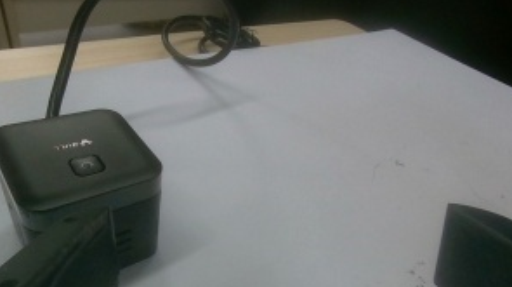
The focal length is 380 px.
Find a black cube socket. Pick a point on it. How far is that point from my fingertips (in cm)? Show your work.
Where the fingertips would meet: at (271, 223), depth: about 11.4 cm
Black cube socket: at (77, 162), depth: about 15.7 cm
Forward = object depth - fingertip depth = 15.7 - 11.4 = 4.3 cm
Right of the fingertips: about -7.7 cm
Down from the fingertips: about -2.2 cm
Total distance = sqrt(forward^2 + right^2 + down^2) = sqrt(4.3^2 + (-7.7)^2 + (-2.2)^2) = 9.1 cm
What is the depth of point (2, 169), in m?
0.153
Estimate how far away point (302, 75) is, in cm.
40.6
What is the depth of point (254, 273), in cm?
20.5
